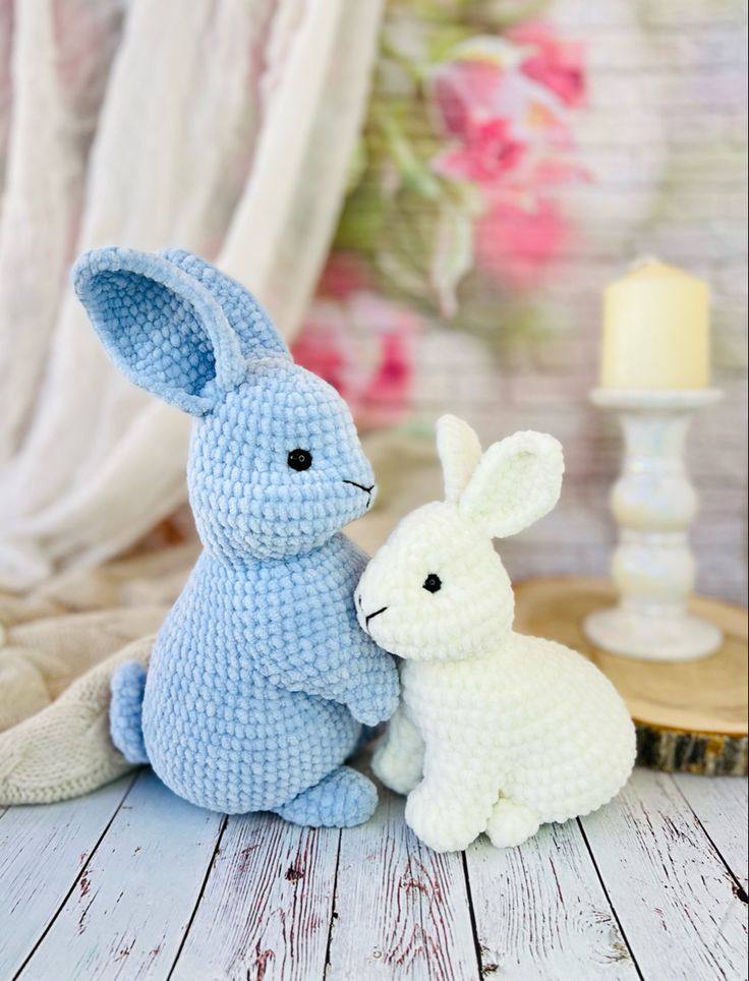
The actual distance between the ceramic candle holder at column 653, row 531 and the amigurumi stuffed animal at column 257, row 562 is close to thirty-two centimetres.
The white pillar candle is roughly seven centimetres across.
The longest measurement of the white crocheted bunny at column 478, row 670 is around twenty-three centimetres.
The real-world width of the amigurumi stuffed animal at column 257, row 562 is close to sixteen centimetres.
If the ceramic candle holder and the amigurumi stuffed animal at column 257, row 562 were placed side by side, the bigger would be the amigurumi stuffed animal.
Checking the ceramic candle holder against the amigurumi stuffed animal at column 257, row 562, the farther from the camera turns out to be the ceramic candle holder.
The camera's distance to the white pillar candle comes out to eighty-six centimetres.
